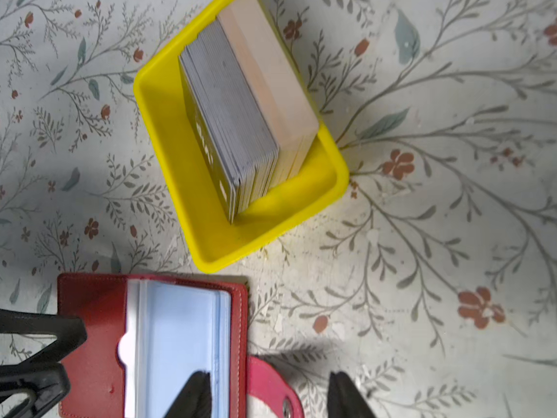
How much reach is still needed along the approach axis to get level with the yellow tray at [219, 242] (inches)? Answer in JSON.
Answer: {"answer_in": 4.1}
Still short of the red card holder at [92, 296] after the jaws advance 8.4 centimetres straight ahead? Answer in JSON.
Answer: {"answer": true}
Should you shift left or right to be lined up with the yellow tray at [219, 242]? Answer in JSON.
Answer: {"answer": "left"}
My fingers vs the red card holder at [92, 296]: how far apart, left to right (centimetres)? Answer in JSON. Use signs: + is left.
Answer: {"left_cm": 13.8}
